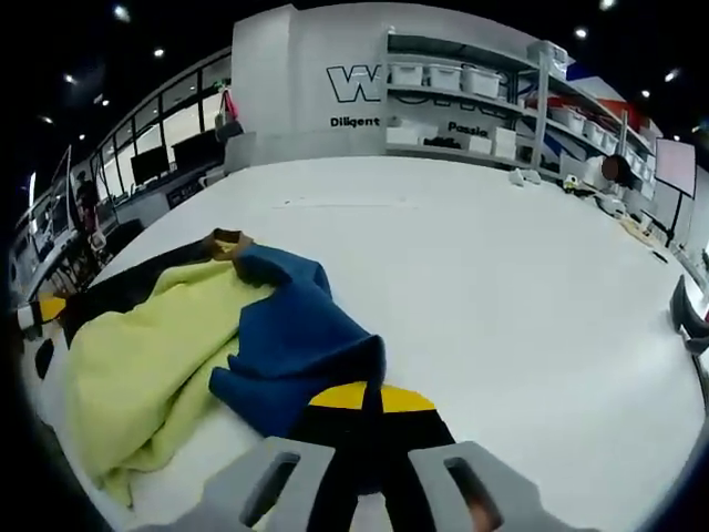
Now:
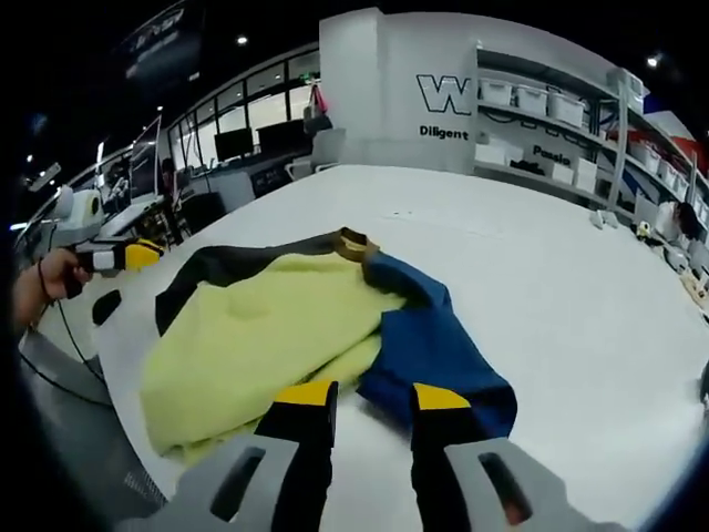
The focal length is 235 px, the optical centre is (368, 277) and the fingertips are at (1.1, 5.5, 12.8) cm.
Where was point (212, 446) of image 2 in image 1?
[125, 474]
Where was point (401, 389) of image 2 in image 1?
[259, 382]
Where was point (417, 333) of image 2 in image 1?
[277, 320]
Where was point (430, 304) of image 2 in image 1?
[292, 286]
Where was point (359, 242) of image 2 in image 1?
[232, 240]
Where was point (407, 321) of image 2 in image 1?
[266, 311]
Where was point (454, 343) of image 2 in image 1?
[319, 319]
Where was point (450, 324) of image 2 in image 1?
[314, 301]
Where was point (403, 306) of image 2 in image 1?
[270, 296]
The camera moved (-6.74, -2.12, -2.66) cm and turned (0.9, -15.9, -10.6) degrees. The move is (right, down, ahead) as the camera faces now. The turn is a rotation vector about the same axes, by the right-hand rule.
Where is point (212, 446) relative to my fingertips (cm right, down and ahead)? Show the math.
In image 1: (125, 474)
Lens distortion: too large to triangulate
Estimated depth ≈ 12.3 cm
Right of the camera ≈ -12.9 cm
Down from the camera ≈ 14.0 cm
From the fingertips = (right, down, depth) - fingertips = (-12.9, 14.0, 12.3) - (1.1, 5.5, 12.8) = (-14.0, 8.5, -0.5) cm
Between the fingers? no
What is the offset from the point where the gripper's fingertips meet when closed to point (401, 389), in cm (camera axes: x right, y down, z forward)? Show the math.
In image 1: (259, 382)
Lens distortion: too large to triangulate
Estimated depth ≈ 15.2 cm
Right of the camera ≈ 2.4 cm
Down from the camera ≈ 8.0 cm
From the fingertips = (right, down, depth) - fingertips = (2.4, 8.0, 15.2) - (1.1, 5.5, 12.8) = (1.3, 2.5, 2.4) cm
Between the fingers? no
